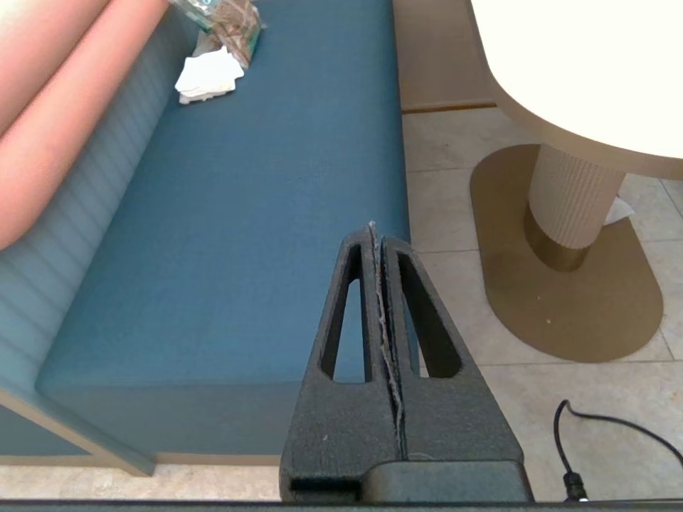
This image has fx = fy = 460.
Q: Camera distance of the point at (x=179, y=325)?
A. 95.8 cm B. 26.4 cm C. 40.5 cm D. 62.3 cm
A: D.
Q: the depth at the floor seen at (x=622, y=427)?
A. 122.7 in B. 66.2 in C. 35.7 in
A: C.
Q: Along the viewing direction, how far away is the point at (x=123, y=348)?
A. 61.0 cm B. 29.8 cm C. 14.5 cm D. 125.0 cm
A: A.
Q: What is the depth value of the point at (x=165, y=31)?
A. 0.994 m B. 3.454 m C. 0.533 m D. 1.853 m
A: A.
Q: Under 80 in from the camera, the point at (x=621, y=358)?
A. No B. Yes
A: B.
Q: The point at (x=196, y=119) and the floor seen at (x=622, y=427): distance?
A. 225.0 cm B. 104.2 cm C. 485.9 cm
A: B.
